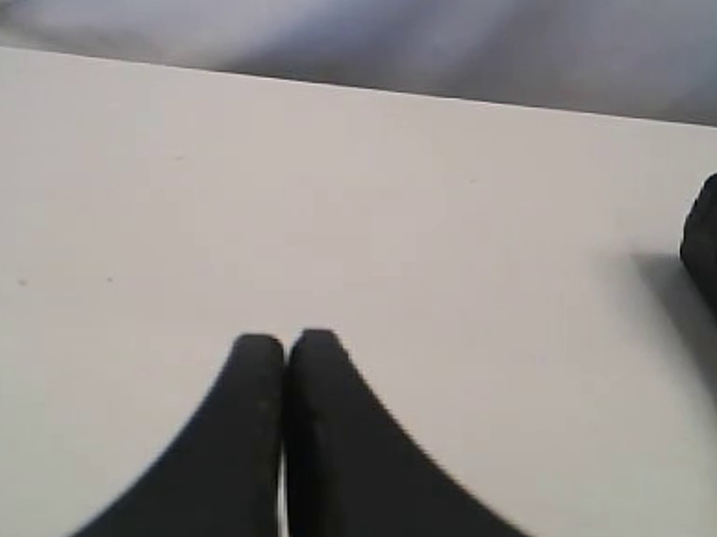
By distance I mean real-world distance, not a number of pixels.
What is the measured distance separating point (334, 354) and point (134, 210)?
42.7 cm

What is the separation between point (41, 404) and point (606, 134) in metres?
0.456

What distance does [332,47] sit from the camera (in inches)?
33.59

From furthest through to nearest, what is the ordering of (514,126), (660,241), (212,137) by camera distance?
(514,126), (212,137), (660,241)

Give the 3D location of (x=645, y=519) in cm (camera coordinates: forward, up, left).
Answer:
(37.9, -9.7, -11.1)

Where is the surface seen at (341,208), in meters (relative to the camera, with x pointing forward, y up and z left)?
(0.545, 0.036, 0.010)

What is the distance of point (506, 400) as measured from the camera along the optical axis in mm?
424

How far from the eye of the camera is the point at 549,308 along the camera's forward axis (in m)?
0.488

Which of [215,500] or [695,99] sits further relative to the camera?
[695,99]

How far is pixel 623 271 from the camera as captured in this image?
0.525 metres

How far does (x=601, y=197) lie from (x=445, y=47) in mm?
324

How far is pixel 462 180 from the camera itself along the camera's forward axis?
1.940ft

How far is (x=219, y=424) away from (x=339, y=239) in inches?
16.80

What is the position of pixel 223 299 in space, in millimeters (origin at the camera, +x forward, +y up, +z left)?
(458, -16, 68)

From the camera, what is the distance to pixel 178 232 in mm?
503

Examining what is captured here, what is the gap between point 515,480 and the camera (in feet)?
1.264

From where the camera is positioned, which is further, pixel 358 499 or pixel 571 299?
pixel 571 299

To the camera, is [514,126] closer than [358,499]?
No

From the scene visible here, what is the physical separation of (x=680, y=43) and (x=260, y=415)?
2.859ft

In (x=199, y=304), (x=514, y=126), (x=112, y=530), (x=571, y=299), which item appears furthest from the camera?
(x=514, y=126)

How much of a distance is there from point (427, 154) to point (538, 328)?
18.6cm

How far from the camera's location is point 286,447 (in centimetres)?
10.1

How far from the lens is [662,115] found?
917 millimetres
